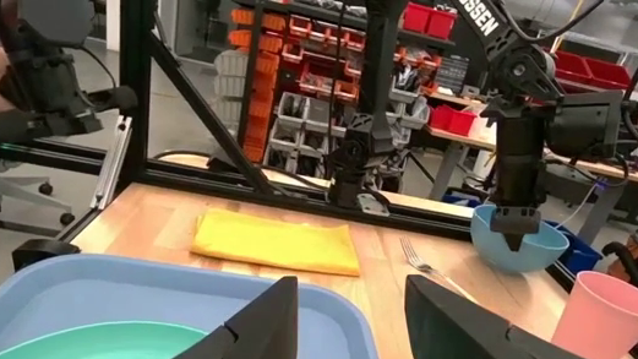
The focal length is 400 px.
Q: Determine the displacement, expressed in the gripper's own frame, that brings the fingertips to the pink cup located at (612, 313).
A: Right: 11.5 in, down: 6.6 in, forward: 9.5 in
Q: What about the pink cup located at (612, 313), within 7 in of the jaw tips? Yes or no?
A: No
